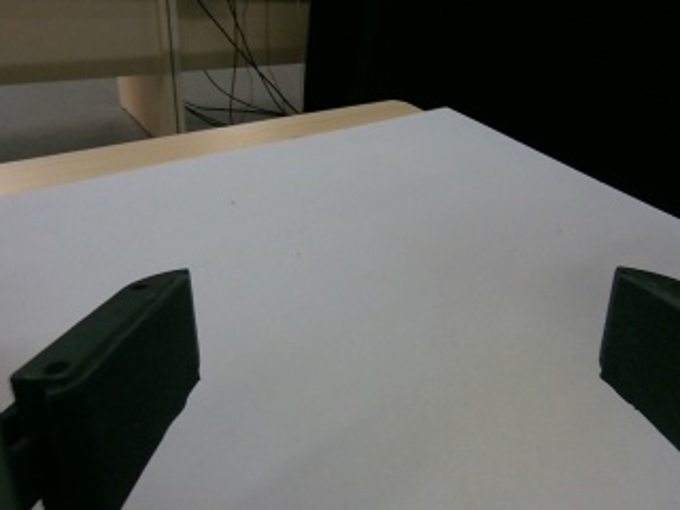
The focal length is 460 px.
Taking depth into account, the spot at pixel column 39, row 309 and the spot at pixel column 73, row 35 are 141.0 cm apart.
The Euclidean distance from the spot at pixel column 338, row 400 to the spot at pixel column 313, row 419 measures 2.0 cm.
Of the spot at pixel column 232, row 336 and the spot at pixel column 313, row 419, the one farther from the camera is the spot at pixel column 232, row 336.
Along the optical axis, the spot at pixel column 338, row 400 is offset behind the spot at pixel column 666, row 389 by 19.0 cm.
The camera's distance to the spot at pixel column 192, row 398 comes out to 25.8 cm.
